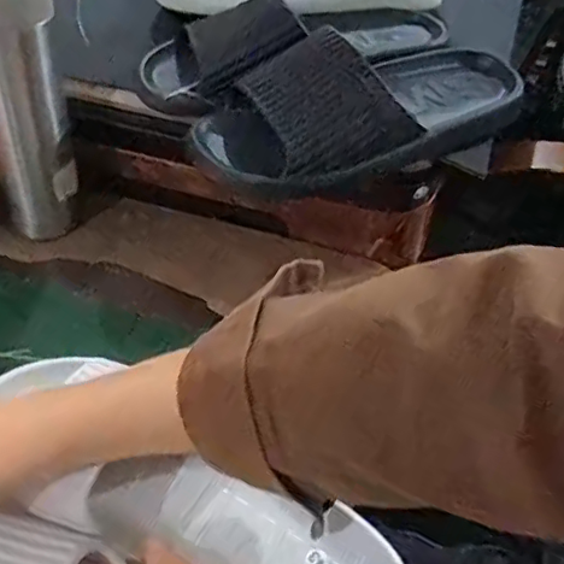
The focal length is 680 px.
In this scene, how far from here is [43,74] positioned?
50.2 cm

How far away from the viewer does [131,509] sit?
0.392 meters

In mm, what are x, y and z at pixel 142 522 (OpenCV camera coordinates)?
(-78, 135, 386)

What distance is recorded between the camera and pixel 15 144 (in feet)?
1.702

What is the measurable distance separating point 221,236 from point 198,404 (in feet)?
1.001

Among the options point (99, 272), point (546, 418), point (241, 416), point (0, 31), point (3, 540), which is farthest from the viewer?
point (99, 272)

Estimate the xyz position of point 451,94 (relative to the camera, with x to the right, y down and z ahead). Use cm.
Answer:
(13.5, -15.0, 53.4)

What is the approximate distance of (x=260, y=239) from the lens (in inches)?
22.47

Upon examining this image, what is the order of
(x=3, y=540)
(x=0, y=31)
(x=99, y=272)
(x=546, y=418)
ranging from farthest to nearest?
(x=99, y=272), (x=0, y=31), (x=3, y=540), (x=546, y=418)

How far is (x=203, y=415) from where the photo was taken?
29.1 cm

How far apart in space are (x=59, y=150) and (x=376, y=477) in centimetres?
39.4

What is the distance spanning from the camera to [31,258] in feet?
1.852

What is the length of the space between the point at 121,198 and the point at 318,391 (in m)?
0.394

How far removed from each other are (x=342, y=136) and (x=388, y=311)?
215 millimetres

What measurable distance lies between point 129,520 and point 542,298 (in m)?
0.260

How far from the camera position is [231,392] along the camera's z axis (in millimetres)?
288

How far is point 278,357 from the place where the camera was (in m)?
0.285

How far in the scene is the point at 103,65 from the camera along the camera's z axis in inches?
28.90

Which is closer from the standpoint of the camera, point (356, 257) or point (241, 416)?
point (241, 416)

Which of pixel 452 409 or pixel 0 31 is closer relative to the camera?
pixel 452 409

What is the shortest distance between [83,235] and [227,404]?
0.337m

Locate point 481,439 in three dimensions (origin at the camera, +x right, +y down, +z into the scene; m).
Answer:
(0.076, 0.059, 0.260)
